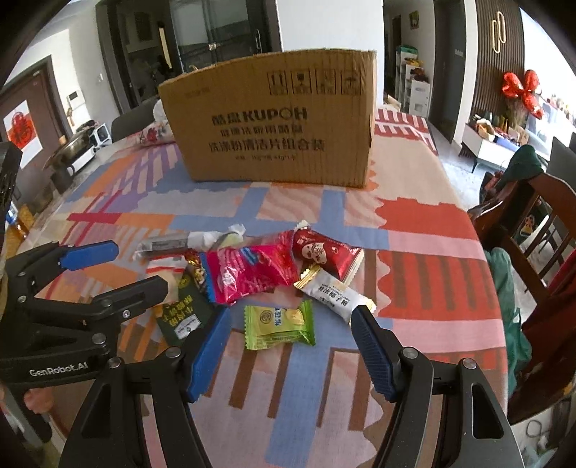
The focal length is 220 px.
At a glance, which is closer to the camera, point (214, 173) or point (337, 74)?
point (337, 74)

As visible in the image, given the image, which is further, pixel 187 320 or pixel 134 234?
pixel 134 234

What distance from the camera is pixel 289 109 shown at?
177 mm

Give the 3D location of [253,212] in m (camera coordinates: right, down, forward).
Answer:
(-0.039, -0.037, 0.227)

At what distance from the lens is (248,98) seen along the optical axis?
0.174 m

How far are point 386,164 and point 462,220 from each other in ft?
0.422

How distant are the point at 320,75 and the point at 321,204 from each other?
0.422 feet

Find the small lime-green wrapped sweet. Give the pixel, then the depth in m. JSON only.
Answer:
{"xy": [279, 325], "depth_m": 0.134}

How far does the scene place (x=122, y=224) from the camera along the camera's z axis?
249mm

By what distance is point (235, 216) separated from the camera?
22.5 cm

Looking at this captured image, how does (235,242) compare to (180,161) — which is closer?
(235,242)

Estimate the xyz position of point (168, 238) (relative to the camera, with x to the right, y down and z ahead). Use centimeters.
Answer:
(-11.9, -0.9, 19.1)

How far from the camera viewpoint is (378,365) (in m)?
0.076

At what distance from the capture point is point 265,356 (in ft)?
0.440

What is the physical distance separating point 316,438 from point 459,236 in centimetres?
21.5

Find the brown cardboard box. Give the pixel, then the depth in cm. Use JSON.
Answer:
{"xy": [274, 122], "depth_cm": 19.2}

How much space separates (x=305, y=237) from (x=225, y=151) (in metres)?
0.148

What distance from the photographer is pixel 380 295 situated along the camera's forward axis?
0.502ft

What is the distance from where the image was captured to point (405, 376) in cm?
6.4
